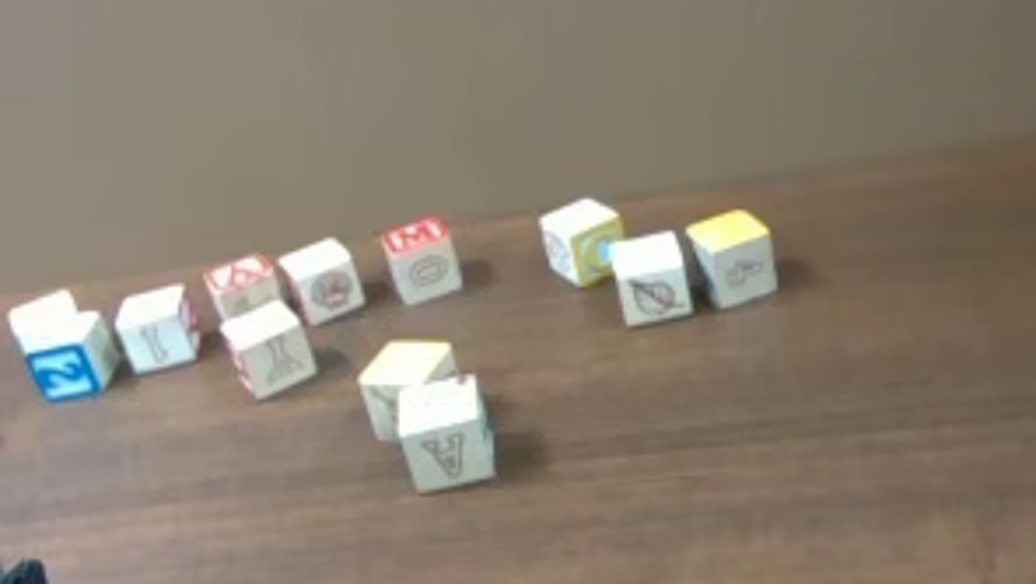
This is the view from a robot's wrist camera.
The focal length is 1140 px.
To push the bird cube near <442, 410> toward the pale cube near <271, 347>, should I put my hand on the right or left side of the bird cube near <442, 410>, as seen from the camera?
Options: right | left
right
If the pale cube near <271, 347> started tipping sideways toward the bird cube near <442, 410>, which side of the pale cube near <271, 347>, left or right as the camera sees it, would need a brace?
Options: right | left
right
